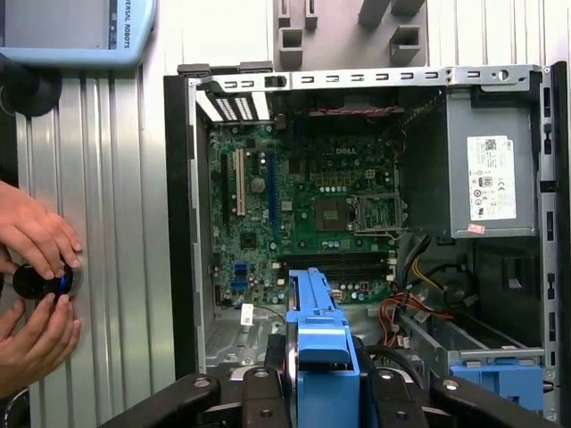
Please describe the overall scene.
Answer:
An open desktop computer case lies on a ribbed metal work surface, exposing its circuit board and internal components. Part of a gripper extends into view from the bottom edge. At the left, a person's hands are holding a small dark object.
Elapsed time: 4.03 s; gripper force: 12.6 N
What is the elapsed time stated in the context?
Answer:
4.03 s
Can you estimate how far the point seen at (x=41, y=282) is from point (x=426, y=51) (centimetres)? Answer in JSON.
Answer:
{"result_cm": 59.7}
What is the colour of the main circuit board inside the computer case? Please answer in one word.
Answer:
Green
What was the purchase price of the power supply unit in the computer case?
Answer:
The photo cannot show that.
